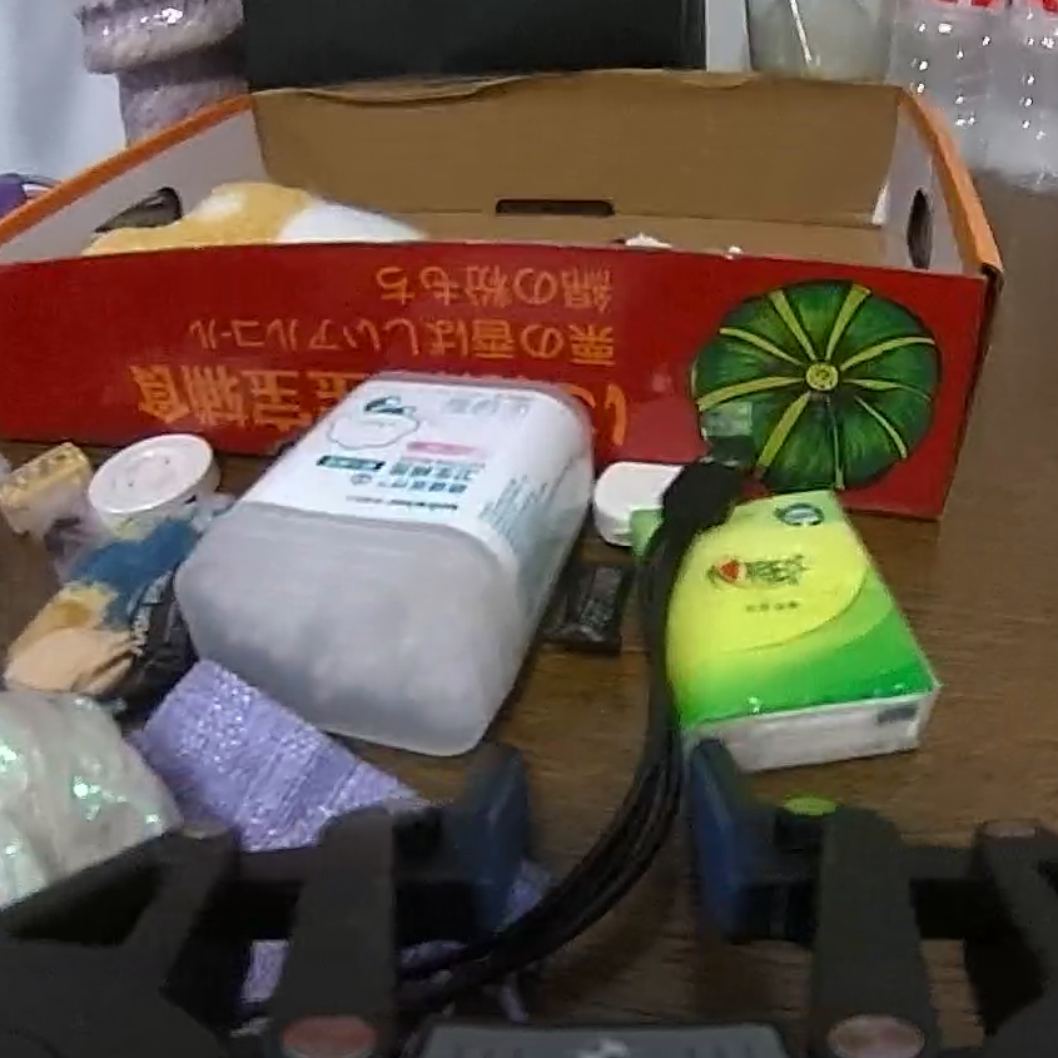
1. Does the green tissue pack surpass 10cm in width?
no
2. What's the distance between the red cardboard box near 814,324 and the green tissue pack near 800,659? Tell me briefly.
~8.3cm
3. Which one is more distant from the lens: the green tissue pack or the red cardboard box? Tell me briefly.
The red cardboard box, I'd say.
